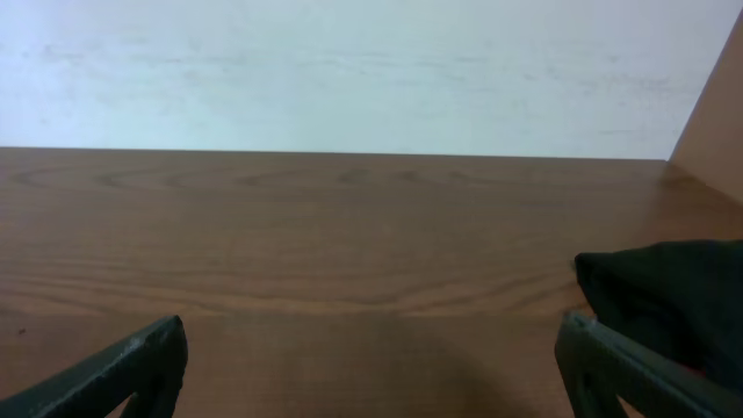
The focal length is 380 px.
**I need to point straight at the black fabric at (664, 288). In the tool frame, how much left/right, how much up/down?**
Right: 8.7 inches, then down: 3.9 inches.

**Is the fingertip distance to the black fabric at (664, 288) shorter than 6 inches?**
No.

